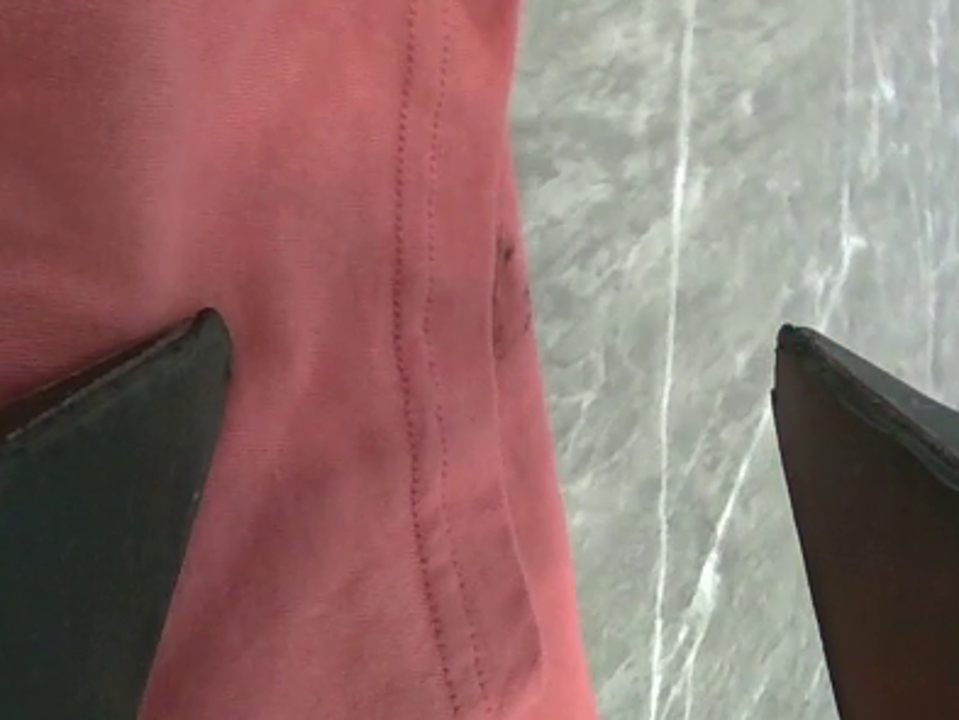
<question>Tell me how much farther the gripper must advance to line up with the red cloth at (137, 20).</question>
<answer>0.021 meters</answer>
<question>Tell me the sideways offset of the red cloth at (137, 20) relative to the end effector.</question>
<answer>left by 0.048 meters</answer>
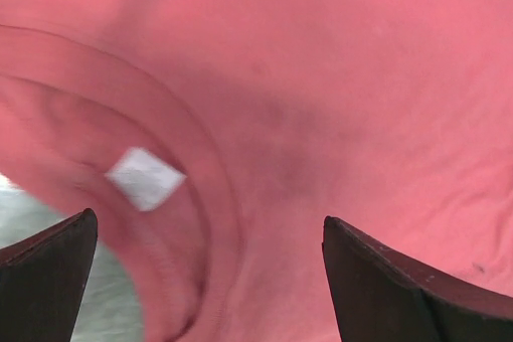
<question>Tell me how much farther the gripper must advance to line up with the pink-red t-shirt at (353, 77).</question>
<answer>0.095 meters</answer>
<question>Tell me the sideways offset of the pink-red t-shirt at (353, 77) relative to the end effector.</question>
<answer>right by 0.075 meters</answer>
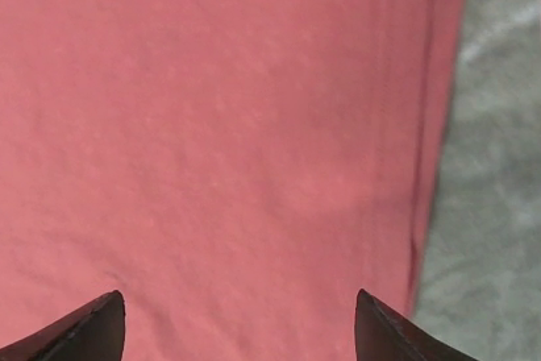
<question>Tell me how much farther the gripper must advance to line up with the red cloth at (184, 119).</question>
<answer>0.116 meters</answer>
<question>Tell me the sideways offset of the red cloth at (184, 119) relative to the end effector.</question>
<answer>left by 0.028 meters</answer>
